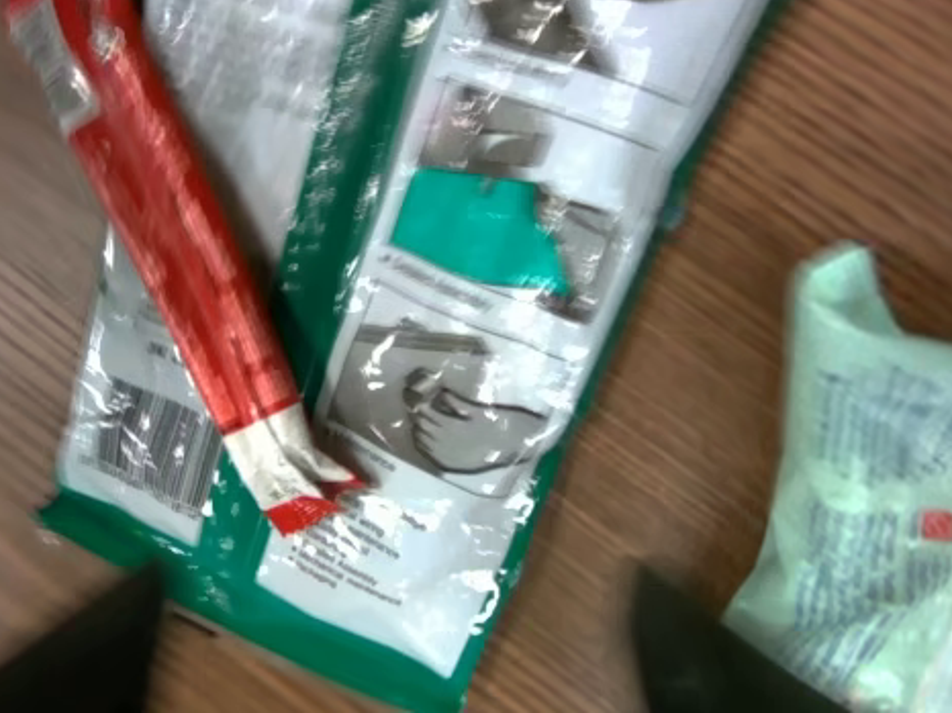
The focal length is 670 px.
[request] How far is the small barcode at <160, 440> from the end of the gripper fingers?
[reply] roughly 12.3 centimeters
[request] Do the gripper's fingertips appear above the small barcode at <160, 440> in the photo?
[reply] no
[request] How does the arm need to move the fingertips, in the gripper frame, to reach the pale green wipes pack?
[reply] right by 9.5 centimeters, down by 2.5 centimeters and forward by 2.2 centimeters
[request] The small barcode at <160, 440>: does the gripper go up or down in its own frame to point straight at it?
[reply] down
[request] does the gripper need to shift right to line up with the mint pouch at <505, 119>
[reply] yes
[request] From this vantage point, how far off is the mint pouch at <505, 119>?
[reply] roughly 14.9 centimeters
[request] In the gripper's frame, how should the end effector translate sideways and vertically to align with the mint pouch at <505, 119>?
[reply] right by 2.4 centimeters and up by 5.5 centimeters
